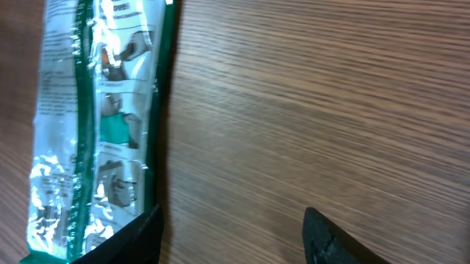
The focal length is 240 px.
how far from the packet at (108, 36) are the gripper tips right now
That's about 164 millimetres.
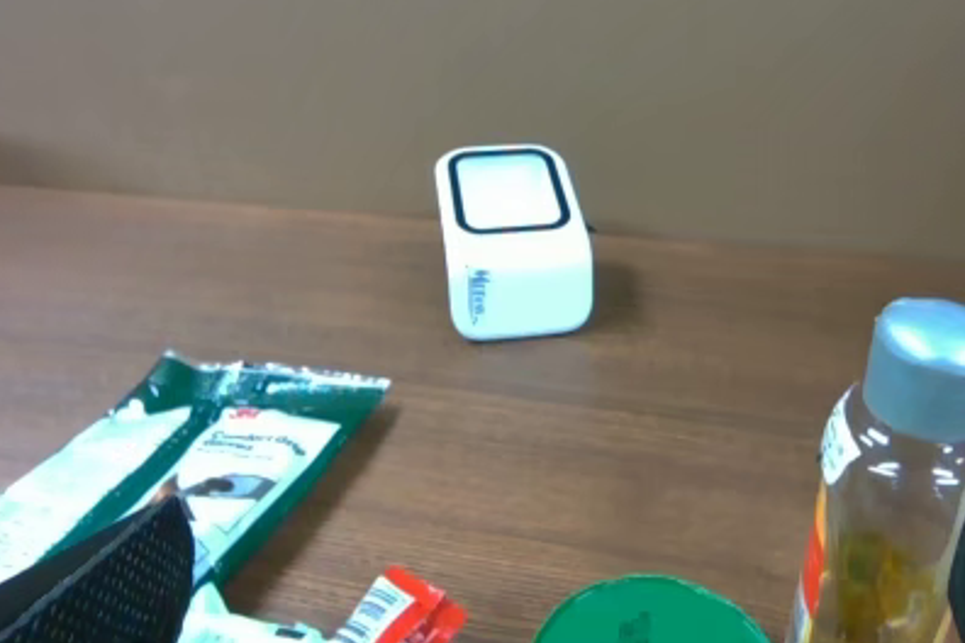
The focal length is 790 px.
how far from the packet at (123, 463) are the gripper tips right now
That's about 342 millimetres.
